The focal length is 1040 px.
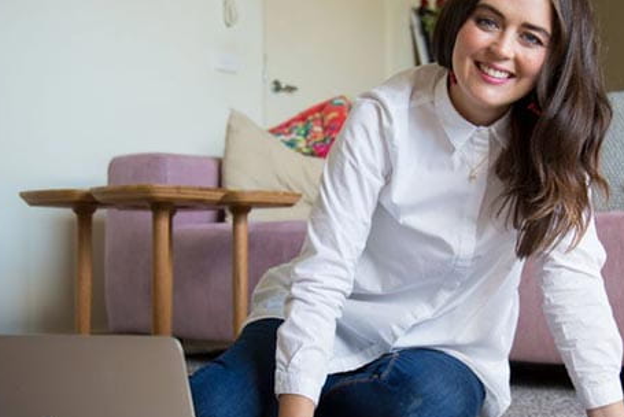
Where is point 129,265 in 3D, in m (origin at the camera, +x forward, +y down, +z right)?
(3.15, 0.17, -0.55)

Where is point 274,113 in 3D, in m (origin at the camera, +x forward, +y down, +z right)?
(4.30, -0.39, -0.15)

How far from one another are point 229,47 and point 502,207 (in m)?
2.80

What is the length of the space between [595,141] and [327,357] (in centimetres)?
45

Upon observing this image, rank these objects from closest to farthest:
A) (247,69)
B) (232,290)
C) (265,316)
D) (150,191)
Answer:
(265,316) < (150,191) < (232,290) < (247,69)

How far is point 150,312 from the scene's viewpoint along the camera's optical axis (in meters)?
3.10

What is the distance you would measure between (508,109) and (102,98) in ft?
7.65

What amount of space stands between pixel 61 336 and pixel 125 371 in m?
0.06

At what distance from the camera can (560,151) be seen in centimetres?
134

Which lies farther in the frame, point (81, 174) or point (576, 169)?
point (81, 174)

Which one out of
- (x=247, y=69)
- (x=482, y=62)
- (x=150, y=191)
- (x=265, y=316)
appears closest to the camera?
(x=482, y=62)

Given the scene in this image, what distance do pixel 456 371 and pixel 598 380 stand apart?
0.21 metres

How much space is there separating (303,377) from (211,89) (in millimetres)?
2838

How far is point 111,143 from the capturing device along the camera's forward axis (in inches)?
140

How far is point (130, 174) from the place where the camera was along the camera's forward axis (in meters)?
3.09

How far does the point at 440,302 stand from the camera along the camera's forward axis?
149 centimetres

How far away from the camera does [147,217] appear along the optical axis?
3.13 m

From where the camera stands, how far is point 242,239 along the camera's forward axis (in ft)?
8.79

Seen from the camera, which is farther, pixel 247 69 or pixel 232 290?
pixel 247 69

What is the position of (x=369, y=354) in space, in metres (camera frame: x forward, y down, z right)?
(1.51, 0.21, 0.08)

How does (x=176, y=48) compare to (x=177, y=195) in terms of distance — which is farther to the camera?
(x=176, y=48)

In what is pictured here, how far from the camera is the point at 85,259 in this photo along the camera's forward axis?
9.41ft

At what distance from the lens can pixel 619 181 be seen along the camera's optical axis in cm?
276
